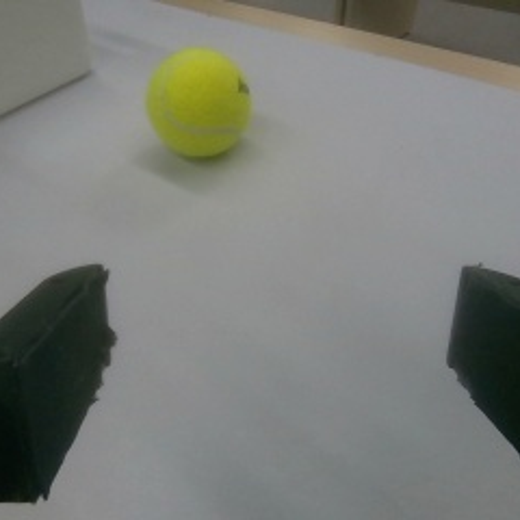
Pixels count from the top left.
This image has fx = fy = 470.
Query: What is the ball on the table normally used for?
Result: Playing tennis
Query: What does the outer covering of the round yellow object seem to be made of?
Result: Fuzzy felt
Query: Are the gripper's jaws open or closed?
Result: The gripper's jaws are open, with a wide gap between them.
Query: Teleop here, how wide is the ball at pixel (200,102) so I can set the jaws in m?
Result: Around 0.063 metres
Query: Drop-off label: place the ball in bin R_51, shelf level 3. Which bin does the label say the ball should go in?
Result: Bin R_51
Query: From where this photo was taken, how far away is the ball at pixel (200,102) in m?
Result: Around 0.274 metres
